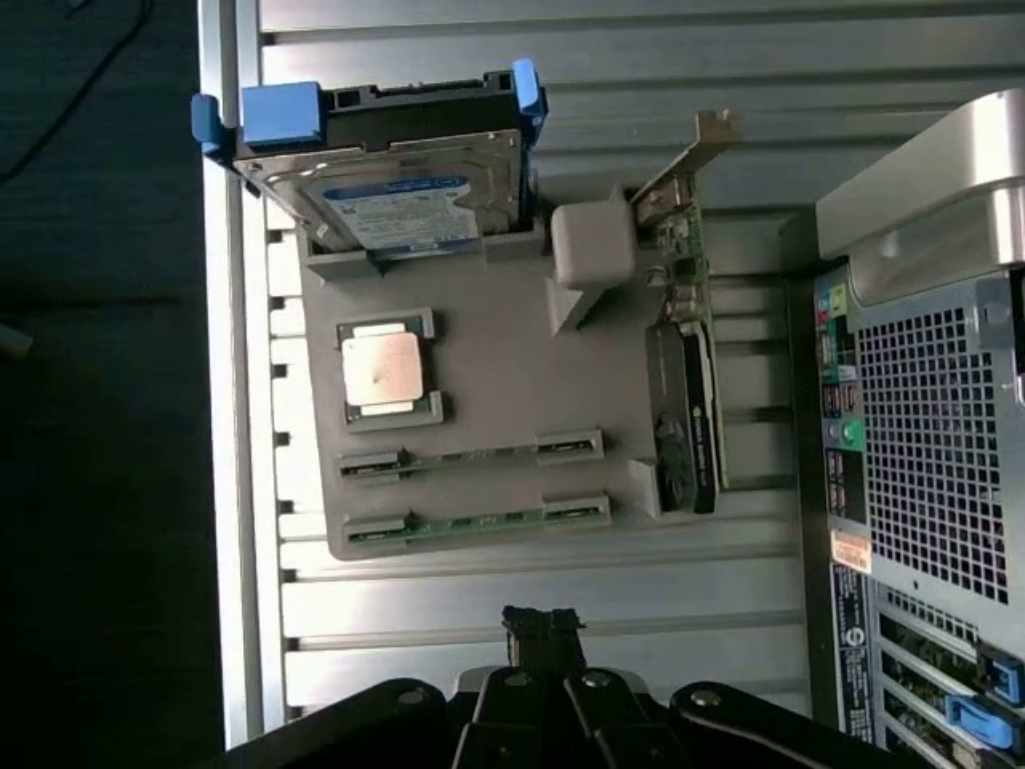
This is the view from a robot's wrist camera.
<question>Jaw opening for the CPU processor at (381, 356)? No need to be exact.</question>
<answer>I'd say 43mm.</answer>
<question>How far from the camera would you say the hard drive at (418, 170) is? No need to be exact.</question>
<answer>The depth is 239mm.</answer>
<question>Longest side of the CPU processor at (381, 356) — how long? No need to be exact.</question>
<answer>Looks like 62mm.</answer>
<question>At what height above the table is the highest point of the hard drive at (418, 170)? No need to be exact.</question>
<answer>It reaches 162mm.</answer>
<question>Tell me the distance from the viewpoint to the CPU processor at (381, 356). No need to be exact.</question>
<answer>Looks like 349mm.</answer>
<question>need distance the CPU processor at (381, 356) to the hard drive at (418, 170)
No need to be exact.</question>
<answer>Roughly 132mm.</answer>
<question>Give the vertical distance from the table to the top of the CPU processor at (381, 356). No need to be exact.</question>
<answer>Its top is 21mm up.</answer>
